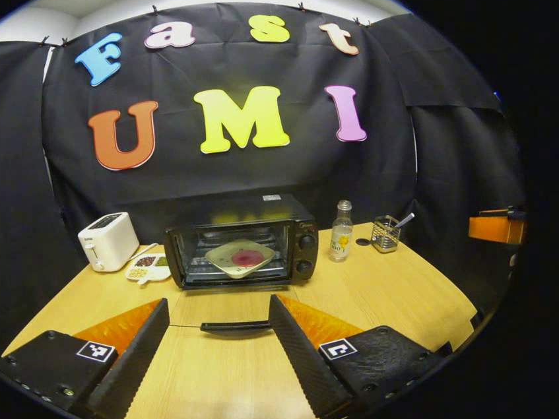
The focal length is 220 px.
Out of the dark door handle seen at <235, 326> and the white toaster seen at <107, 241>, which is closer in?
the dark door handle
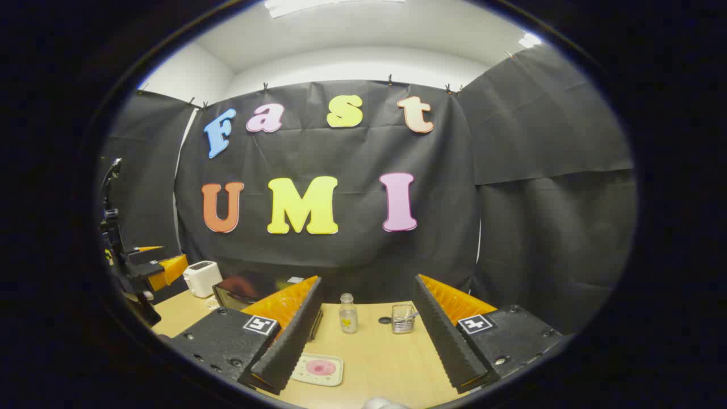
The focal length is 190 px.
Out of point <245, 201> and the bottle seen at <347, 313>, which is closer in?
the bottle seen at <347, 313>
